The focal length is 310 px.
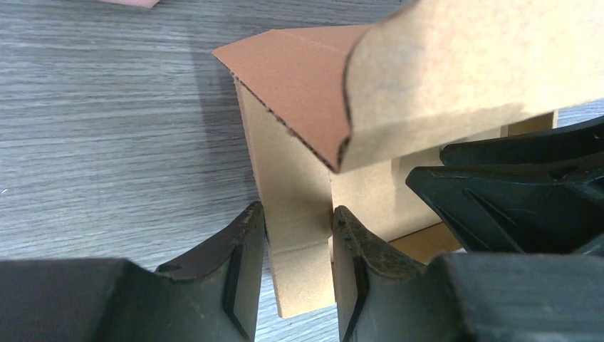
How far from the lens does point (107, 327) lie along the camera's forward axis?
3.0cm

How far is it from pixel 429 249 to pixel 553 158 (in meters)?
0.09

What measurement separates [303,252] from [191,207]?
62mm

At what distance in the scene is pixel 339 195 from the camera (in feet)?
0.60

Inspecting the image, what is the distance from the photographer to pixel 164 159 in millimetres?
146

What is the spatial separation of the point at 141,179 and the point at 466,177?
158mm

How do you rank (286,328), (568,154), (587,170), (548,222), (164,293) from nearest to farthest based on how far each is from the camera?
(164,293), (587,170), (548,222), (568,154), (286,328)

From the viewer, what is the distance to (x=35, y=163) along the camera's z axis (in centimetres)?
12.7

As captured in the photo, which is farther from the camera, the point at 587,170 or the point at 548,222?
the point at 548,222

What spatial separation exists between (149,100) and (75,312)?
0.13m

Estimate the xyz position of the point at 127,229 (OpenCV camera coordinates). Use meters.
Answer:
(-0.083, 0.027, 0.147)

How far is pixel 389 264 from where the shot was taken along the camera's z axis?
2.99 inches

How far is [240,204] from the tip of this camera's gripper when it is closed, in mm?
35

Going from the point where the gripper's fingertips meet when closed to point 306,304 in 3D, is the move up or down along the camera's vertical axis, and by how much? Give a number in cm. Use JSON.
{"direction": "down", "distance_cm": 4.7}

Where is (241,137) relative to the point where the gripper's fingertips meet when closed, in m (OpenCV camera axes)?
(-0.028, -0.036, 0.009)

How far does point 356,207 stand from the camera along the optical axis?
191mm

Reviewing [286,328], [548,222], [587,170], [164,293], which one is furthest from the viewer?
[286,328]

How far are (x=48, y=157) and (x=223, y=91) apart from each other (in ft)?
0.26

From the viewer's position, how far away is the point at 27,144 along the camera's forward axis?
0.407 feet

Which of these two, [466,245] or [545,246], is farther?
[466,245]

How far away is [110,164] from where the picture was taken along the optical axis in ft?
0.45

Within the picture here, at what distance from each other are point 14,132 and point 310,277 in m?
0.14

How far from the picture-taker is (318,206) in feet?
0.45

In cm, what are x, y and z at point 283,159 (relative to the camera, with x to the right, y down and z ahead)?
(-0.7, -0.5, 12.7)

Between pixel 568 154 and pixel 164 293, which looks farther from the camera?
pixel 568 154

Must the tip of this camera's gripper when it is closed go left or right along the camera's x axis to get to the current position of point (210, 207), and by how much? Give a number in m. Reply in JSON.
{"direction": "left", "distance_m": 0.045}

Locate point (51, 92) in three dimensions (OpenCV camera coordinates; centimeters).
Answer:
(-10.1, -3.3, 12.3)
